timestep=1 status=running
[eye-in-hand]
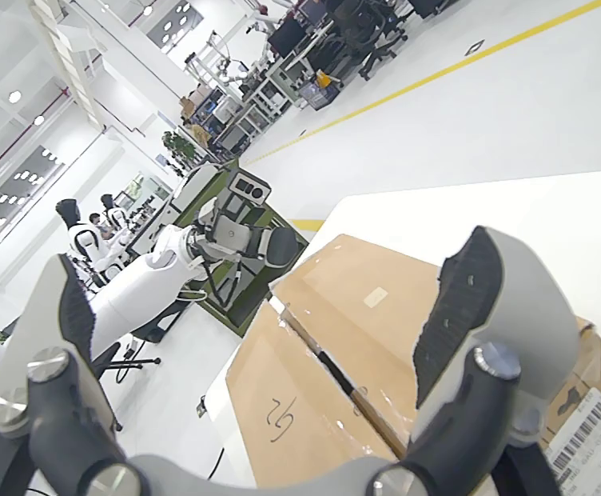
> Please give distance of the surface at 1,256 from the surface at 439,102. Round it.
6.4 metres.
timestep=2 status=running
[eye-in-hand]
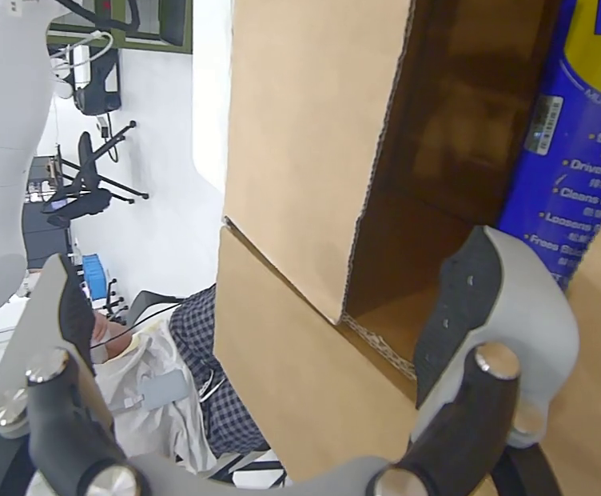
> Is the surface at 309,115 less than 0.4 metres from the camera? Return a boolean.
True
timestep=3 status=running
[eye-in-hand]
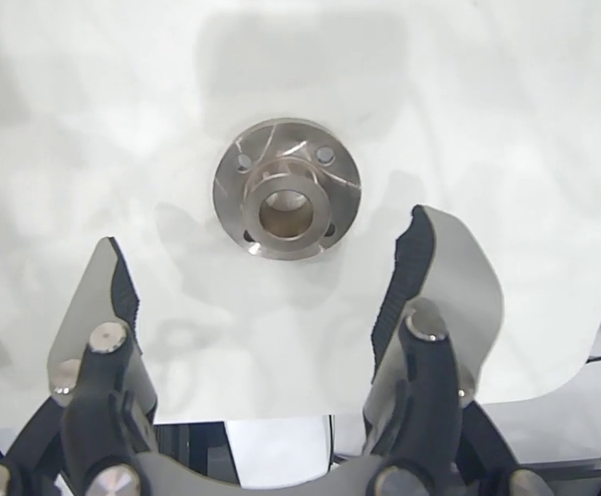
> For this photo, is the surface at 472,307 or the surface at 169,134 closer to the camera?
The surface at 472,307.
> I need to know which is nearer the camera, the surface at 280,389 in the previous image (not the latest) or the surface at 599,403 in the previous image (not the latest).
The surface at 599,403 in the previous image (not the latest).
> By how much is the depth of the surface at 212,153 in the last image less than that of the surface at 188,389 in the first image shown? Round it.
2.3 metres.
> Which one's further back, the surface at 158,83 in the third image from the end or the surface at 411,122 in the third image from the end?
The surface at 158,83 in the third image from the end.
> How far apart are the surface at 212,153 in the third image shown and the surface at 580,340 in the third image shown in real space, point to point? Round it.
0.2 metres.
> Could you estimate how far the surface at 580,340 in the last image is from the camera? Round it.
0.2 metres.
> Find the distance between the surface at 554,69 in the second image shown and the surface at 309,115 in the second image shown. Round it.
0.1 metres.
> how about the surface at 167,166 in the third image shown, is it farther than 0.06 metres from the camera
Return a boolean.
True
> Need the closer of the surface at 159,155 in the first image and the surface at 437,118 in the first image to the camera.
The surface at 437,118 in the first image.
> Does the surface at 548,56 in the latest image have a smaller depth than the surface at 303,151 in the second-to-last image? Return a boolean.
True
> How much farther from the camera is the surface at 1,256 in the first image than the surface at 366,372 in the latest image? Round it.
5.3 metres.
